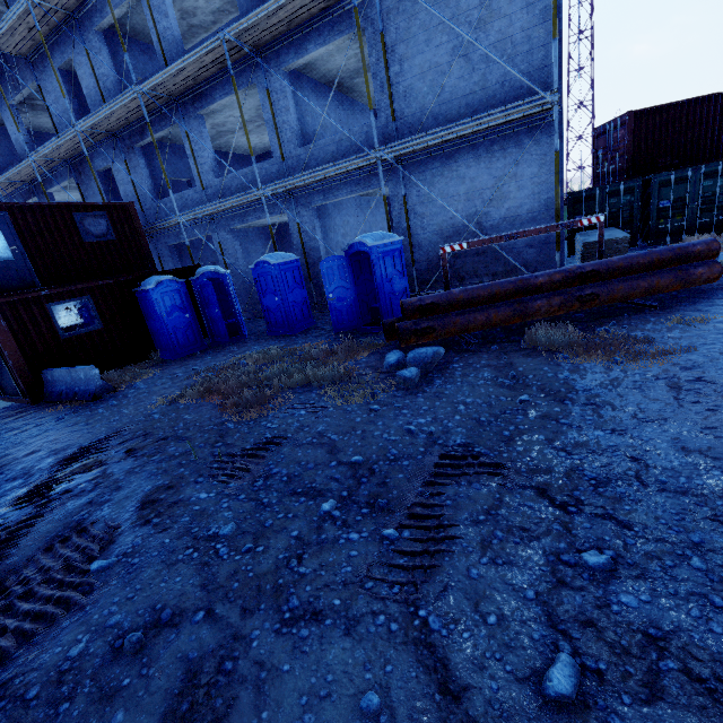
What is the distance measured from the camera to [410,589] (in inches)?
99.3

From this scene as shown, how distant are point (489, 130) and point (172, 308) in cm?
1004

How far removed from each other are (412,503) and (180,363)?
9056mm

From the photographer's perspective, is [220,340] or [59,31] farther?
[59,31]

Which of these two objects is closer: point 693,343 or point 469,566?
point 469,566

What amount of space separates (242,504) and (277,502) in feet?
1.24

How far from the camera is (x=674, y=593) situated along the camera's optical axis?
2.17 m

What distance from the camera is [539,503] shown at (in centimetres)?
304

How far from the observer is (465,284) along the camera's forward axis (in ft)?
36.4

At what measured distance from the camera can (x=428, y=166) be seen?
10375 millimetres

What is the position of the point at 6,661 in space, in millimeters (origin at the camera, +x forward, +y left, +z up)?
(2668, 2622, -2214)

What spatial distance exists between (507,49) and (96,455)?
39.7 feet

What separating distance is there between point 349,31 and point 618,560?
1313 centimetres

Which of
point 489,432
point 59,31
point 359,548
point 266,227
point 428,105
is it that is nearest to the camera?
point 359,548

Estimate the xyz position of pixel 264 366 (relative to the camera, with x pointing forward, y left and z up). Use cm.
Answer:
(820, 219, -12)

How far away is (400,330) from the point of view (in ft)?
23.2

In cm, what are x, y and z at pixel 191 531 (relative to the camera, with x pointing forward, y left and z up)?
(353, 166, -166)

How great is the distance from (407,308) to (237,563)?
536cm

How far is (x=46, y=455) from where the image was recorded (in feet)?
19.3

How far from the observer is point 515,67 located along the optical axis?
8.73m

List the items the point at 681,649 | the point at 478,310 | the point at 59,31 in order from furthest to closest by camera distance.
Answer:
the point at 59,31 > the point at 478,310 > the point at 681,649

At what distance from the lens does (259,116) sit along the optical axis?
52.2 feet

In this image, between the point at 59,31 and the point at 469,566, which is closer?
the point at 469,566
